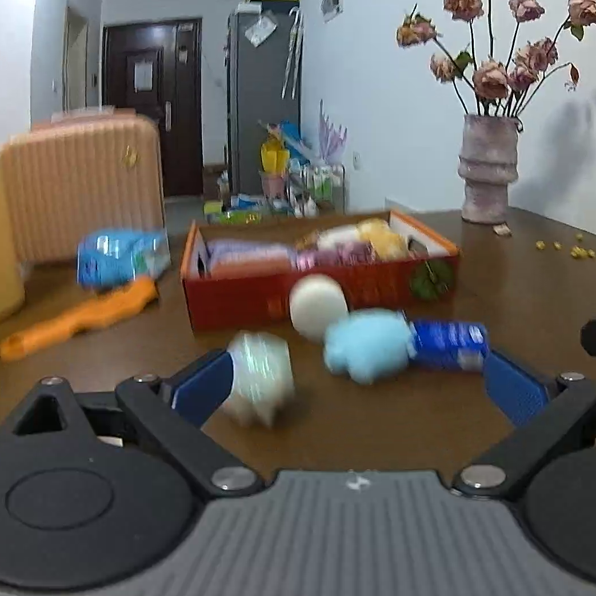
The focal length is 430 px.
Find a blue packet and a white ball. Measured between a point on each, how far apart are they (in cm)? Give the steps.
Blue packet: at (448, 343), depth ≈ 39.5 cm
White ball: at (318, 306), depth ≈ 42.9 cm
Difference in the image plane ≈ 13.0 cm
Depth difference = 42.9 − 39.5 = 3.4 cm
Total distance = √(difference in the image plane² + depth difference²) = √(13.0² + 3.4²) = 13.4 cm
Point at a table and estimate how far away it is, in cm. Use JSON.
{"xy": [563, 268], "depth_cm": 66.4}
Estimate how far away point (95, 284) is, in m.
0.549
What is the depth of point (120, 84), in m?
4.020
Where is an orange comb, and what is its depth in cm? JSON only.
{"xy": [77, 319], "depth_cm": 44.6}
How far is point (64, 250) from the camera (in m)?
0.608
